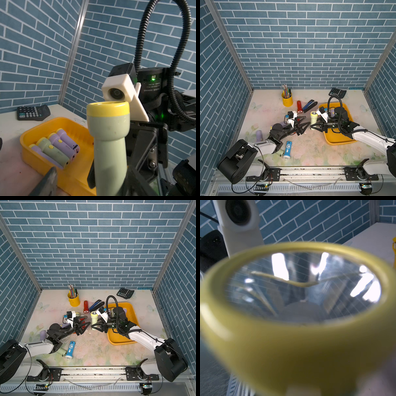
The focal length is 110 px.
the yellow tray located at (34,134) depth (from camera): 365 mm
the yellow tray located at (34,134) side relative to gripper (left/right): Left
